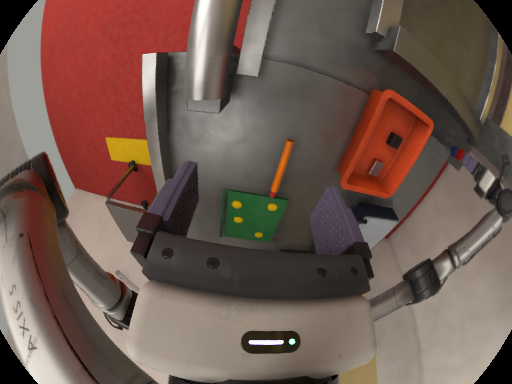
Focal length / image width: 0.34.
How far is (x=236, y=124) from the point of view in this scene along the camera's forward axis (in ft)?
1.024

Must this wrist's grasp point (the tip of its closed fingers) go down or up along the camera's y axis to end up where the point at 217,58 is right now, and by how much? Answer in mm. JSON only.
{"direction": "up", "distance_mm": 151}

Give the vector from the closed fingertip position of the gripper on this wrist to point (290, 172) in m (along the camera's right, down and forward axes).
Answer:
(0.073, -0.044, 0.250)

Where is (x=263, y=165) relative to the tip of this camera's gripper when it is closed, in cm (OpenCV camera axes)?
(1.3, -5.8, 24.1)

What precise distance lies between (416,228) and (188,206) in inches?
104.81

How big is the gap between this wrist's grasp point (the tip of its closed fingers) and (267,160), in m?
0.243

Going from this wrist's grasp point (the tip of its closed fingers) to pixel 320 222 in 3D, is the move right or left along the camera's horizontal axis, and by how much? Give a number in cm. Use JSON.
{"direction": "right", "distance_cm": 4.6}

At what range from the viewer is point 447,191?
1158mm

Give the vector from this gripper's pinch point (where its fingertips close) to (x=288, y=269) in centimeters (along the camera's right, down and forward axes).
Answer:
(0.9, 2.9, -6.9)

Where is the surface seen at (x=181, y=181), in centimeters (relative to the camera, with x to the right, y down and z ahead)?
(-4.4, -0.6, 9.7)

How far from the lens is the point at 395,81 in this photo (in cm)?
22.4

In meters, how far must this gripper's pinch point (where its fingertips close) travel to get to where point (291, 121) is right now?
0.226

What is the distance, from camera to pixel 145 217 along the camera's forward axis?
0.071 metres

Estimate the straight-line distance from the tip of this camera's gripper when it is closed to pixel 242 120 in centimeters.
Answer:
22.2

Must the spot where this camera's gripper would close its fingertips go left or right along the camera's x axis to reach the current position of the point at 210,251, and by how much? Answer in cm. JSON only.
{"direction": "left", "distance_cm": 2.0}

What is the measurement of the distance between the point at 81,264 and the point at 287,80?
1.507 ft

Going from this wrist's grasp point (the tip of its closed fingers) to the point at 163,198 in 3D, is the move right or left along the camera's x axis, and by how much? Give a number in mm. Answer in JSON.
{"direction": "left", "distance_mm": 52}

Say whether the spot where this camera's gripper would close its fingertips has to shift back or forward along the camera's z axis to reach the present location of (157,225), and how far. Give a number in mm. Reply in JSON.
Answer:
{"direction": "back", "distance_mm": 61}

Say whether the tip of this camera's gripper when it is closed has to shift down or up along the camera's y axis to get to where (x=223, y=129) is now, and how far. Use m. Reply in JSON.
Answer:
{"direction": "up", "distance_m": 0.121}

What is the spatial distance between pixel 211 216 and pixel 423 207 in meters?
2.523
